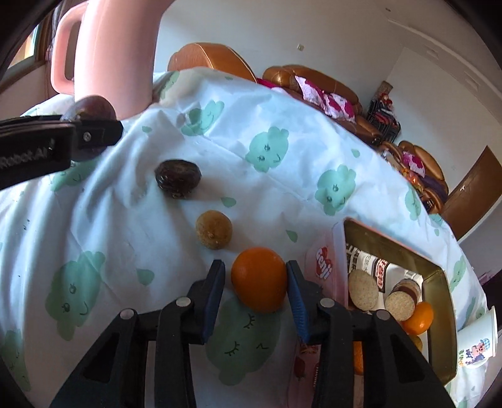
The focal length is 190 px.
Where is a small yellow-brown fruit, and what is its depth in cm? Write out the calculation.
Position in the image: (214, 229)
Opposite edges: (213, 210), (213, 249)
Size in the image = 249 - 210 = 39 px
Physical size ≈ 2.7 cm
Depth = focal length × physical size / size in the image = 190 × 2.7 / 39 = 13.2 cm
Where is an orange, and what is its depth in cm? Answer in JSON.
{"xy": [259, 279], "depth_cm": 10.3}
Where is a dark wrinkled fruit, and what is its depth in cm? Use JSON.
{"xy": [178, 179], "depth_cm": 13.9}
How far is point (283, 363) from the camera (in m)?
0.096
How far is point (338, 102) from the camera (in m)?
2.203
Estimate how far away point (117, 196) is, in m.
0.129
